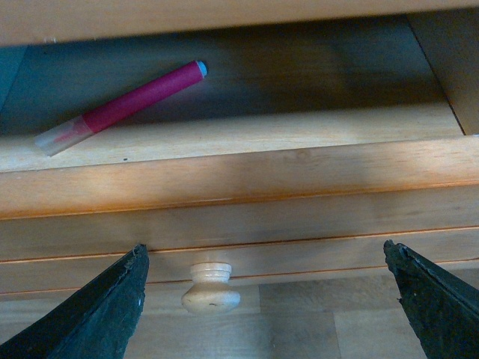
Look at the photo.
(1) How wide is the pink marker at 123,107 where the fingers would close on it in cm?
Solution: About 1.5 centimeters.
(2) How much distance separates the camera from the drawer at 239,180 in cm?
Solution: Roughly 7.5 centimeters.
(3) I need to know which is nearer the camera, the pink marker at 123,107 or the round pale knob at 211,287.
Solution: That's the round pale knob.
(4) dist the pink marker at 123,107 to the drawer at 239,180 in cm?
Solution: Around 16.0 centimeters.
